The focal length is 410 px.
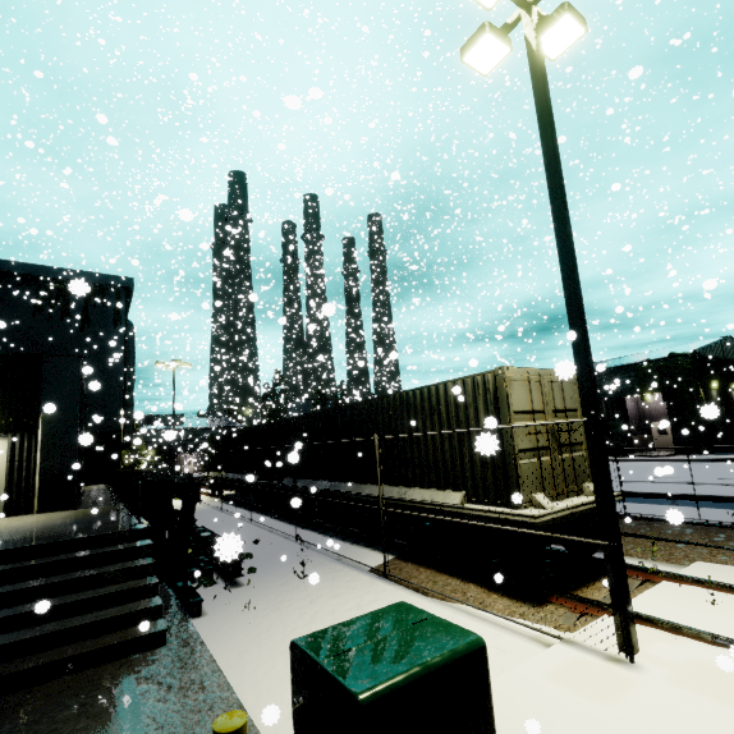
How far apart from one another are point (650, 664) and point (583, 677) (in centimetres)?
88

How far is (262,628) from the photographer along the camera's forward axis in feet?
23.0

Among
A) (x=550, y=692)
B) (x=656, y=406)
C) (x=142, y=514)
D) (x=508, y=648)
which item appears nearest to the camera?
(x=550, y=692)

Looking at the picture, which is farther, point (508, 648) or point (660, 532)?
point (660, 532)

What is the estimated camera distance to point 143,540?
870 centimetres

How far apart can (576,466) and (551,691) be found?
488 cm

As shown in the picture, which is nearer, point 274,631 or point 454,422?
point 274,631

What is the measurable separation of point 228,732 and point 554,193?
710 centimetres

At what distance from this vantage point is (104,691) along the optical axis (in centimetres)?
531

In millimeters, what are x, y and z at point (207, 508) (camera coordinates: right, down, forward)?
(-9057, 8154, 23464)

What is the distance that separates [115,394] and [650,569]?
1206 inches

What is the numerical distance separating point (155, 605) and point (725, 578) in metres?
10.0

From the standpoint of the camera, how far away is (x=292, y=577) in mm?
9656

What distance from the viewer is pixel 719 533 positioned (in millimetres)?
9580

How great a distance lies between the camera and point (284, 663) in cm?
578

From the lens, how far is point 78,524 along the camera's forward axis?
9.87 m

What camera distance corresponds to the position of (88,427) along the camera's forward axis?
2752 cm

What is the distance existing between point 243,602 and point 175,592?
2.03 metres

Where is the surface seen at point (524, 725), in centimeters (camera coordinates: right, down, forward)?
(146, 330, 364)

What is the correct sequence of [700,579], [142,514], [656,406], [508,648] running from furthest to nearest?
[656,406], [142,514], [700,579], [508,648]

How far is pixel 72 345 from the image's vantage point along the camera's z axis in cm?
2796

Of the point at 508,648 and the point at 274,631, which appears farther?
the point at 274,631

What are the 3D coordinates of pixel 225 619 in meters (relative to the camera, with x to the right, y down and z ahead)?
(-2.59, 4.68, 7.50)
